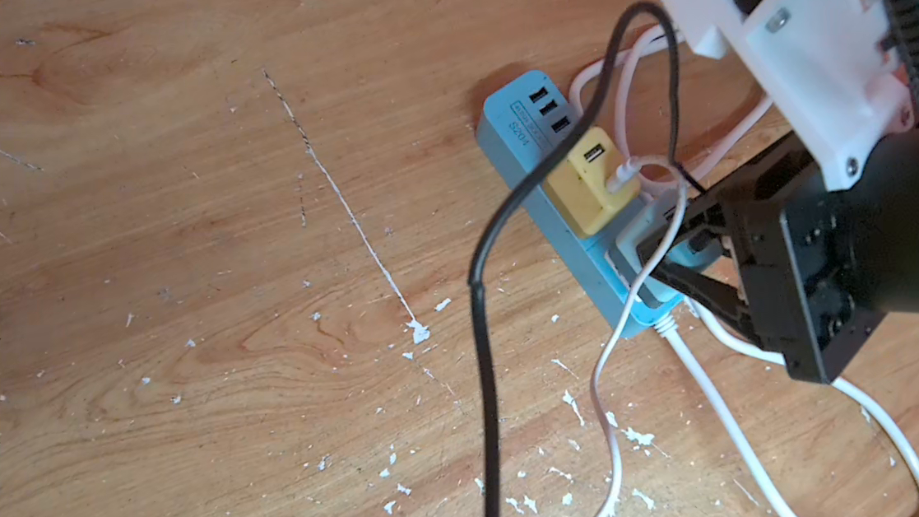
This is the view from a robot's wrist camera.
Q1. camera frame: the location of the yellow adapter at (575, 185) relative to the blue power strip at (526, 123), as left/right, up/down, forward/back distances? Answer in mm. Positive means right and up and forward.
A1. 25, -44, -39

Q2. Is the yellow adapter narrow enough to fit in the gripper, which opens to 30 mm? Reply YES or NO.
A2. NO.

